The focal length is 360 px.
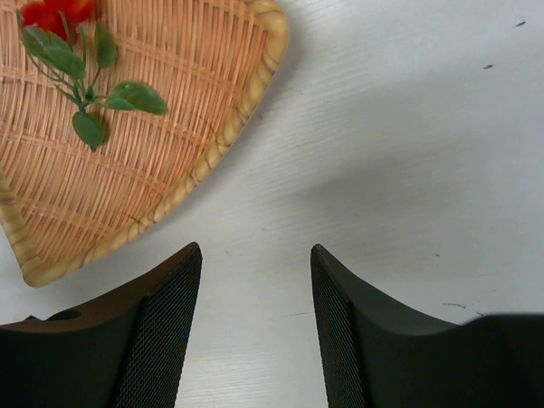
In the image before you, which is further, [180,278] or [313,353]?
[313,353]

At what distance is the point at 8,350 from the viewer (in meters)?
0.04

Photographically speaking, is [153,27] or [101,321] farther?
[153,27]

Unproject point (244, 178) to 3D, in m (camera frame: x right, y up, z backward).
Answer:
(-0.018, 0.017, -0.240)

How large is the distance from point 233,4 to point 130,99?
0.270 feet

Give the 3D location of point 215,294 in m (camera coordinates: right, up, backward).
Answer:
(-0.046, -0.075, -0.291)

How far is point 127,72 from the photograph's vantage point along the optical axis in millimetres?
217

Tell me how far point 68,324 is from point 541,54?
22.9 cm

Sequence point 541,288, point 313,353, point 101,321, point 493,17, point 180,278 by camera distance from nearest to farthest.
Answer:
point 101,321
point 180,278
point 493,17
point 541,288
point 313,353

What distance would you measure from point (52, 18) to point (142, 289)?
18.2 cm

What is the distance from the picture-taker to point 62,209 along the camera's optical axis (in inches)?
9.38

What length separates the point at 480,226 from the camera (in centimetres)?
22.3

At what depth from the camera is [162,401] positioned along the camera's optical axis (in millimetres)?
96

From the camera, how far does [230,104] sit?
0.626 feet

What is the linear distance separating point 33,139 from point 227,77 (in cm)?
14.6

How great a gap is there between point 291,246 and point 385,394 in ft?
0.65

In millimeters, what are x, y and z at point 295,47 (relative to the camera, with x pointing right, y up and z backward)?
(13, 87, -199)

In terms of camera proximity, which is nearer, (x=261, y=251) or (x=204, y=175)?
(x=204, y=175)

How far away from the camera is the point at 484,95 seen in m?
0.19

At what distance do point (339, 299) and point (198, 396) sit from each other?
33.5cm

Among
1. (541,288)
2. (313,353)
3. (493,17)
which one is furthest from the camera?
(313,353)

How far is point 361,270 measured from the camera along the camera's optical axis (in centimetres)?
25.4

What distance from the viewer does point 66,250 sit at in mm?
232
